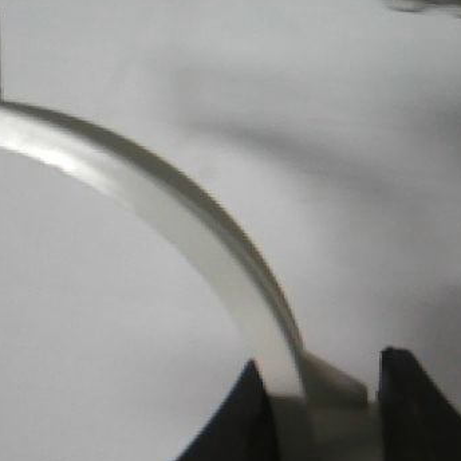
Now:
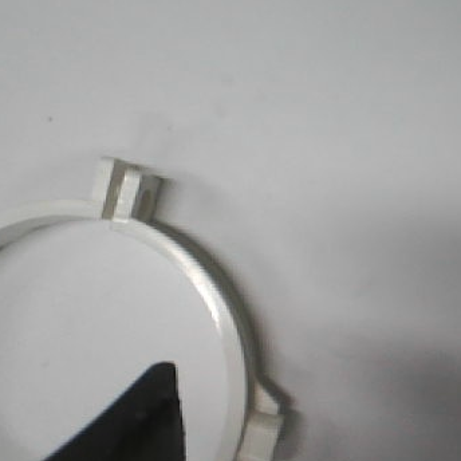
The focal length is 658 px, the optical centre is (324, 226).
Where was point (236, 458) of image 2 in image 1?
out of view
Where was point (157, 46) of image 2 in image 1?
out of view
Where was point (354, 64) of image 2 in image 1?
out of view
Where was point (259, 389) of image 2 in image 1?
out of view
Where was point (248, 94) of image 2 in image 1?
out of view
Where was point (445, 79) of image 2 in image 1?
out of view
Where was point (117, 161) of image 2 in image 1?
out of view
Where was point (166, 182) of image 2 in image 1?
out of view
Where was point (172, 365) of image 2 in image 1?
on the gripper
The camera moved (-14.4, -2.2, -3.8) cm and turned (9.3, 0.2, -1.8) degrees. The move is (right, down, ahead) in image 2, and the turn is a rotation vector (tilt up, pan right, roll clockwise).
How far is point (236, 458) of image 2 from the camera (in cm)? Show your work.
Match in image 1: out of view, so can't triangulate
Depth ~ 22.6 cm
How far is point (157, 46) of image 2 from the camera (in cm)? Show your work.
Match in image 1: out of view, so can't triangulate
Depth ~ 24.2 cm
